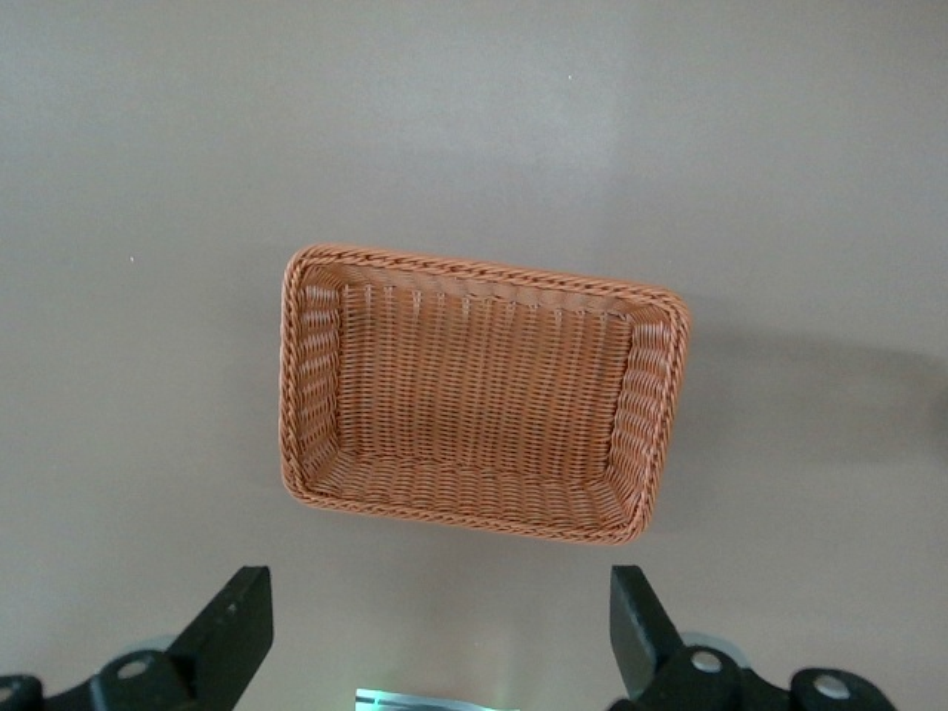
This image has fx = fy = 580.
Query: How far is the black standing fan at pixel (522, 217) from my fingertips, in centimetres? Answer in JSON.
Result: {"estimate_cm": null}
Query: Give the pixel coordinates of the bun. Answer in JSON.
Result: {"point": null}
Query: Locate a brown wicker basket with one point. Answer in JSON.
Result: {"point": [474, 267]}
